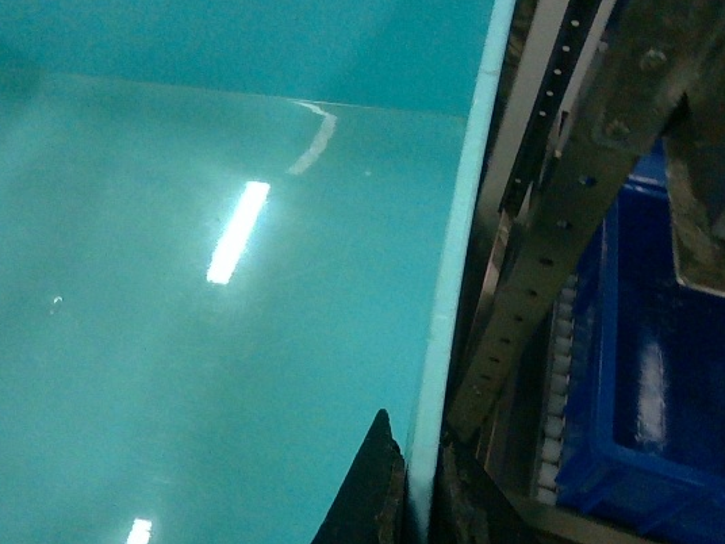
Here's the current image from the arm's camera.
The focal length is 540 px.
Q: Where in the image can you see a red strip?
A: No red strip in this image
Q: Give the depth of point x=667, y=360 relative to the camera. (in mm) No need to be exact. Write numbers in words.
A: Seven hundred fifty millimetres
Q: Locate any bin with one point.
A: x=160, y=305
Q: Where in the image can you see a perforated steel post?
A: x=551, y=237
